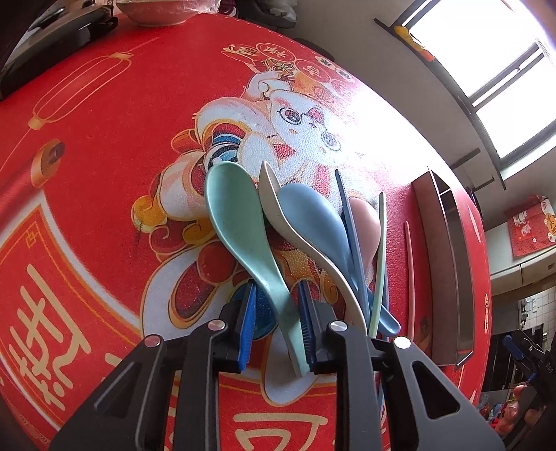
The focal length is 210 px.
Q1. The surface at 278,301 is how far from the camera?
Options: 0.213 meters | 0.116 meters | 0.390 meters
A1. 0.116 meters

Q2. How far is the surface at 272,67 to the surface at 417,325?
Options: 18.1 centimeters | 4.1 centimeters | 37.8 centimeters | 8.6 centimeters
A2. 37.8 centimeters

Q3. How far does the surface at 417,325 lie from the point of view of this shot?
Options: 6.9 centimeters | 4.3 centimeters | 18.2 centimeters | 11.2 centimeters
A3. 18.2 centimeters

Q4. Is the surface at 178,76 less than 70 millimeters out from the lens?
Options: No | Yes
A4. No

